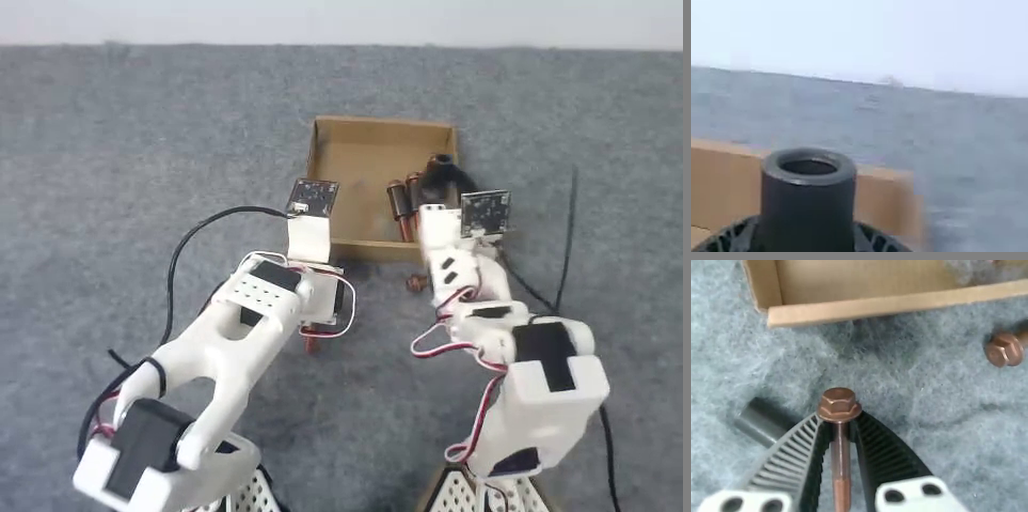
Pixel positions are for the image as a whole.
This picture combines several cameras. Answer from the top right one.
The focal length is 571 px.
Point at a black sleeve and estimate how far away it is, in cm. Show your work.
Position in the image: (807, 234)
Edge pixels: (761, 246), (854, 247)
Size in pixels = √((854 - 761)² + (247 - 246)²) = 93 px
True size ≈ 1.8 cm
Distance from the camera = focal length × true size / size in pixels = 571 × 1.8 / 93 = 11.1 cm
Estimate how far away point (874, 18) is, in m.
0.332
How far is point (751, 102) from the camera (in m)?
0.327
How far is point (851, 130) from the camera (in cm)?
30.4
